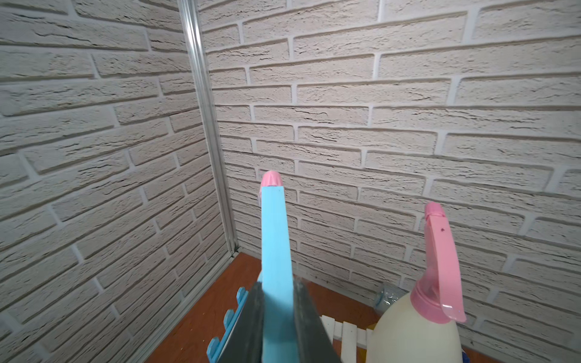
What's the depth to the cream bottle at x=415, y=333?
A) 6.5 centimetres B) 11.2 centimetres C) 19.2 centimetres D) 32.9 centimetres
C

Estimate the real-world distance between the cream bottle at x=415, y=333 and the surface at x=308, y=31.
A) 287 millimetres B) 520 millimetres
B

